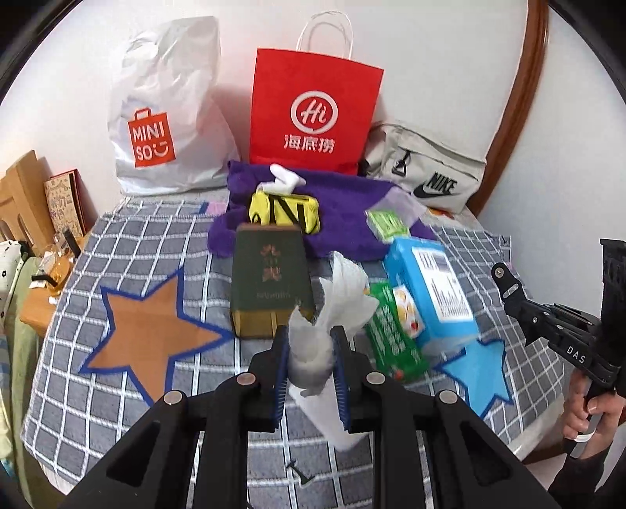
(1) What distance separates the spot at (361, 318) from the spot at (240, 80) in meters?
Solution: Roughly 0.526 meters
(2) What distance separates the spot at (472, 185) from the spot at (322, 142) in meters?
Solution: Roughly 0.408 meters
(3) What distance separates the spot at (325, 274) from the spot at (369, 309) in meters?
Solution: Roughly 0.182 meters
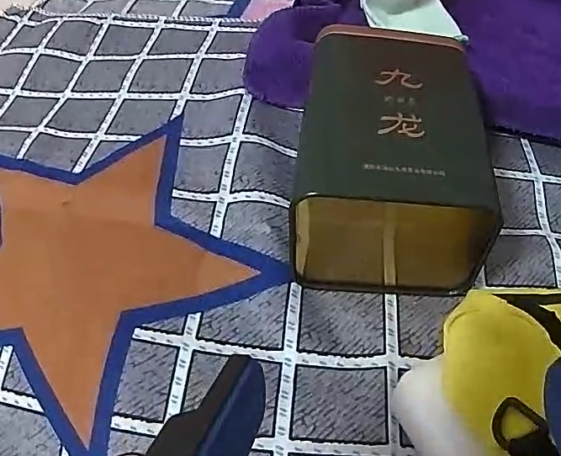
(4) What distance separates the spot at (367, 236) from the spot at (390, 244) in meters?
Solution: Roughly 0.010 meters
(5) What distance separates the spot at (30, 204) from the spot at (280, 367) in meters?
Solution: Roughly 0.159 meters
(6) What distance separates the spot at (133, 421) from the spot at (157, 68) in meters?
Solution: Roughly 0.225 meters
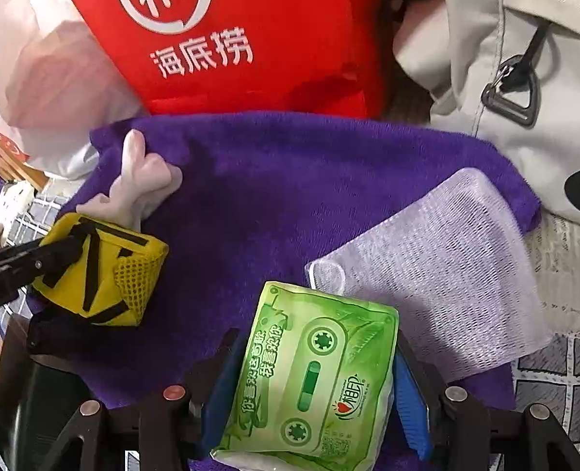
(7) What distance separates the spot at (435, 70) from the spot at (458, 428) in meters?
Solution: Roughly 0.184 meters
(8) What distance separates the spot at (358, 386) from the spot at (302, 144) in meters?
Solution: Roughly 0.158 meters
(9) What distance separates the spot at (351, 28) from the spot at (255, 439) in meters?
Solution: Roughly 0.197 meters
